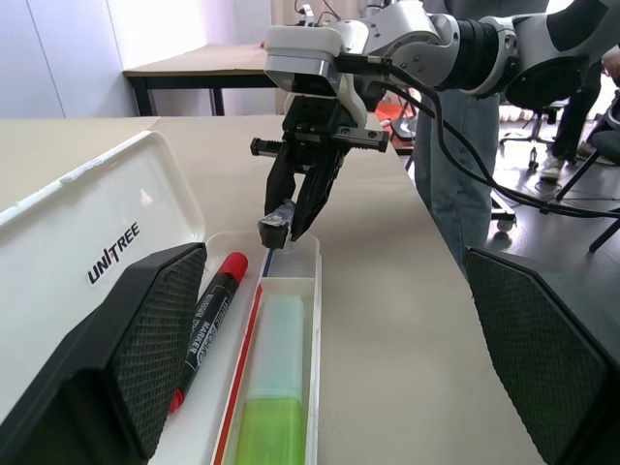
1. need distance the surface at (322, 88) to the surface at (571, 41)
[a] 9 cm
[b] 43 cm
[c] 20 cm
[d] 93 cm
[c] 20 cm
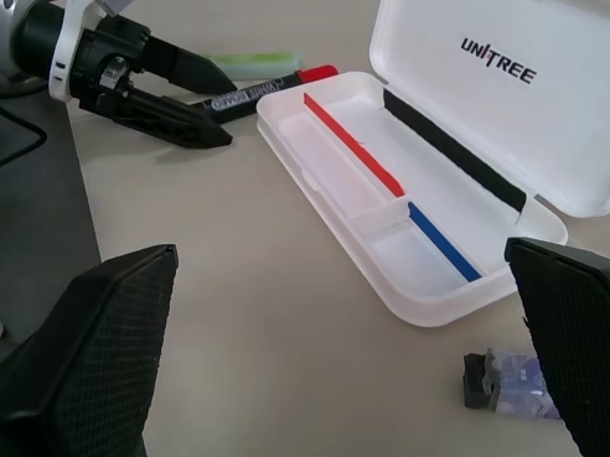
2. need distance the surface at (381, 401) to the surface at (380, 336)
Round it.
3 cm.
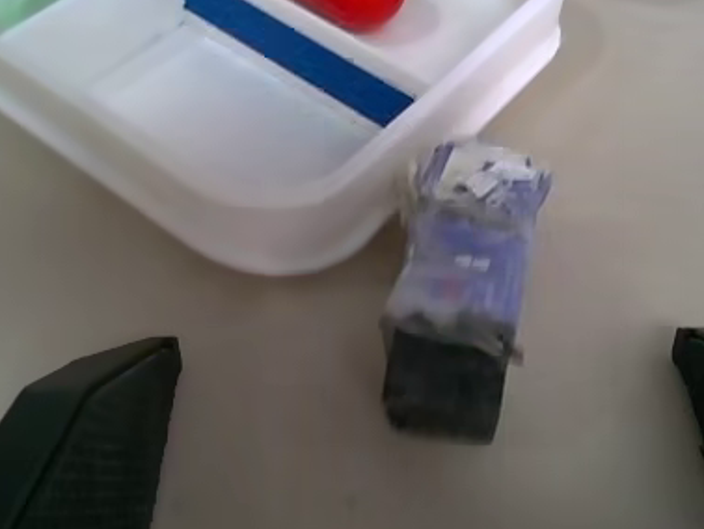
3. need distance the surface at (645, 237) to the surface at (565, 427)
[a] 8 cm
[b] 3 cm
[b] 3 cm
